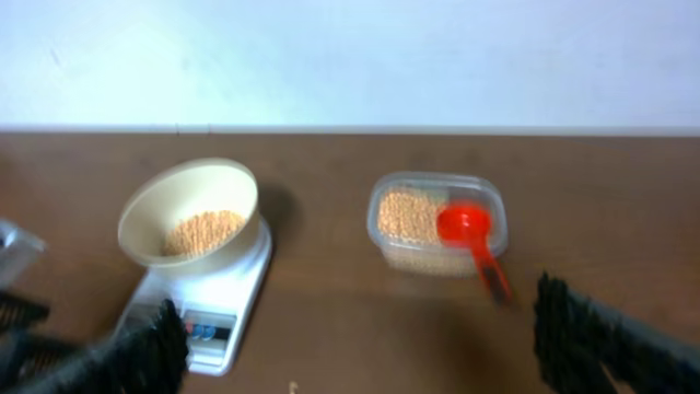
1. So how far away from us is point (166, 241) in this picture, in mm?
Depth: 467 mm.
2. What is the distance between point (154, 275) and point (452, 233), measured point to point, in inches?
About 14.7 in apart.
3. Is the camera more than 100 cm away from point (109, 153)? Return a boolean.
false
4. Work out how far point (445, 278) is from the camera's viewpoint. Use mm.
Roughly 437 mm.
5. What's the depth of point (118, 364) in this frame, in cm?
Close to 7.3 cm.
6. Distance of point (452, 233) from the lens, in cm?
I'd say 41.6 cm.
